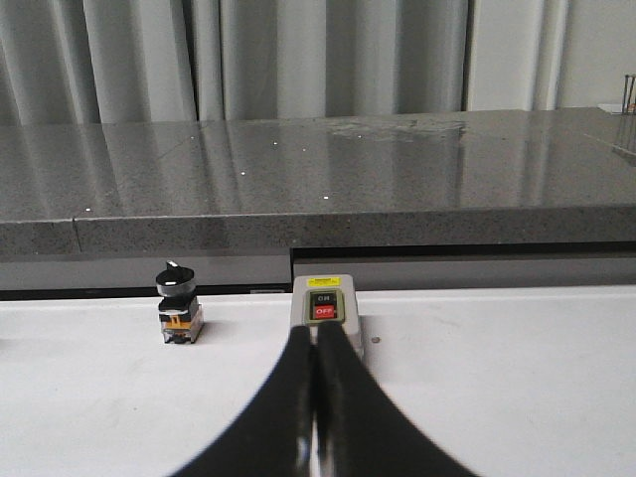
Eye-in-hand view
Can you tell me whether the surface at (23, 449) or the surface at (144, 357) is closer to the camera?
surface at (23, 449)
Which is the more faraway one, the grey box at pixel (329, 304) or the surface at (345, 54)?
surface at (345, 54)
Which is further into the scene, the surface at (526, 78) or the surface at (508, 191)?
surface at (526, 78)
What depth would a depth sensor at the camera report for the surface at (128, 124)? Report lengths in centimeters.
106.4
distance the surface at (21, 129) and the grey box at pixel (329, 304)
Report lengths in centimeters.
92.0
What is the distance between the camera and the surface at (21, 129)? Report lengths in centimeters.
103.5
